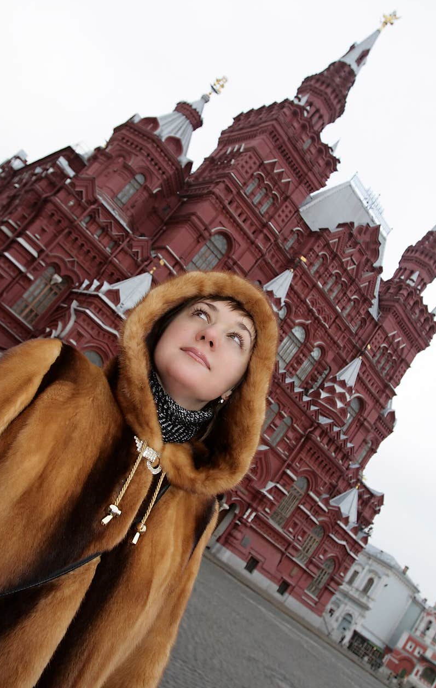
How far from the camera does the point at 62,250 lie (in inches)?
711

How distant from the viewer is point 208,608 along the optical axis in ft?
31.4

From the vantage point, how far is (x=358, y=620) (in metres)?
46.5

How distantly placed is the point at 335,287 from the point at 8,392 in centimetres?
2460

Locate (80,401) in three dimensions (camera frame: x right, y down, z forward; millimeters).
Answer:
(-511, 213, 1896)

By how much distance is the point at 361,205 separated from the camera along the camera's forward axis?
28.6m

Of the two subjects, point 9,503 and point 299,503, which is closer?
point 9,503

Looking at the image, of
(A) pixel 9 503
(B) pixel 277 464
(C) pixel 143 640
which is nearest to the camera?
(A) pixel 9 503

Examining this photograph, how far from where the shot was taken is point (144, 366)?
2089 millimetres

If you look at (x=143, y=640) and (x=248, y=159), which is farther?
(x=248, y=159)

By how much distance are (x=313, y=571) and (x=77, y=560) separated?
2328cm

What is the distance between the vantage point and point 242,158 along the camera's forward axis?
71.1 feet

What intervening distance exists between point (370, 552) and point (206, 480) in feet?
193

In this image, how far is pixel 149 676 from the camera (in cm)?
206

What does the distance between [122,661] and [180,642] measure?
4804 millimetres

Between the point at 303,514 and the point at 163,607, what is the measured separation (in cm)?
2171

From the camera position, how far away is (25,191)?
747 inches

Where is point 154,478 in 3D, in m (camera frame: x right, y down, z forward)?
(-0.27, 0.56, 2.13)

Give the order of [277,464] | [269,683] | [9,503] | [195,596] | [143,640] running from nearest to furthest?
1. [9,503]
2. [143,640]
3. [269,683]
4. [195,596]
5. [277,464]

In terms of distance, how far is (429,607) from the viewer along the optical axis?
1996 inches

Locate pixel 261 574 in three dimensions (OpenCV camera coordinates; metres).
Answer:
(1.83, 9.63, 21.16)

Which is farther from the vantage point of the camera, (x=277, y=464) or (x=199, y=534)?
(x=277, y=464)

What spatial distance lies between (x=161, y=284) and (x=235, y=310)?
15.1 inches
